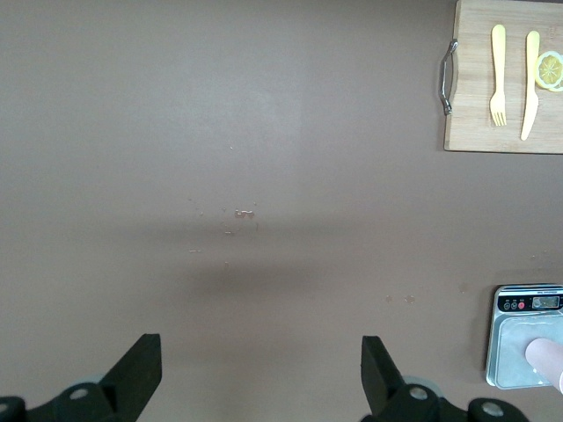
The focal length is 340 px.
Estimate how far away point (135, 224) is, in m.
0.549
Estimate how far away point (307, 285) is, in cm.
59.9
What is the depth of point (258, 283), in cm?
58.9
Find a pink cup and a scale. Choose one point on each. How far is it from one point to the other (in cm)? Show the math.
Pink cup: at (544, 353), depth ≈ 59.2 cm
Scale: at (526, 309), depth ≈ 63.2 cm
Offset across the image ≈ 6.5 cm
Depth offset = 63.2 − 59.2 = 4.0 cm
Distance = √(offset across the image² + depth offset²) = √(6.5² + 4.0²) = 7.6 cm
